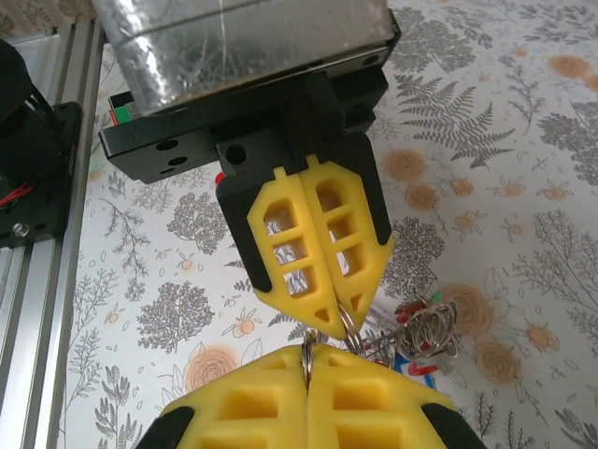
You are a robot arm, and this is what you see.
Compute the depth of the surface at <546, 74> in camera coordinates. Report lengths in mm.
Looks like 404 mm.

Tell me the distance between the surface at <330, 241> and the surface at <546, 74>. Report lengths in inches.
~16.7 in

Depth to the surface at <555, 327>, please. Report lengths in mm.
Approximately 261 mm.

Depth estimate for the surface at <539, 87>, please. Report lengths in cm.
The camera is 39.3 cm from the surface at <539, 87>.

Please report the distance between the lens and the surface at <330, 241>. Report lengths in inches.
4.7 in or so.

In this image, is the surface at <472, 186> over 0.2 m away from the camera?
Yep.

